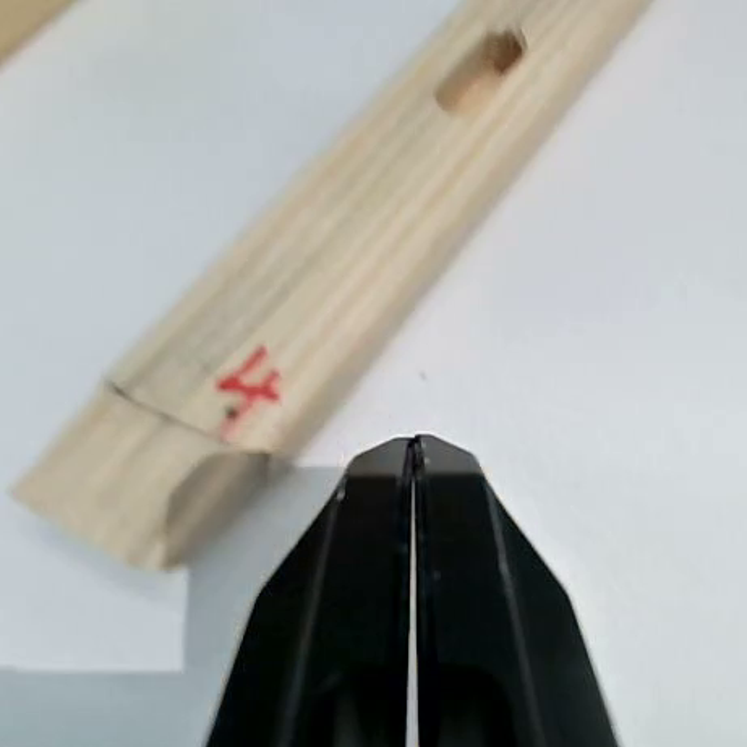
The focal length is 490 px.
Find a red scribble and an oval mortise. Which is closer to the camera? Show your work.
Red scribble: pixel (232, 384), depth ≈ 10.1 cm
Oval mortise: pixel (477, 76), depth ≈ 13.0 cm
Compare the depths: 10.1 < 13.0
Closer: red scribble
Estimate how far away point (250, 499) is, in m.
0.11
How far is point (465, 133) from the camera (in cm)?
12.2
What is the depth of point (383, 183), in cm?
11.6
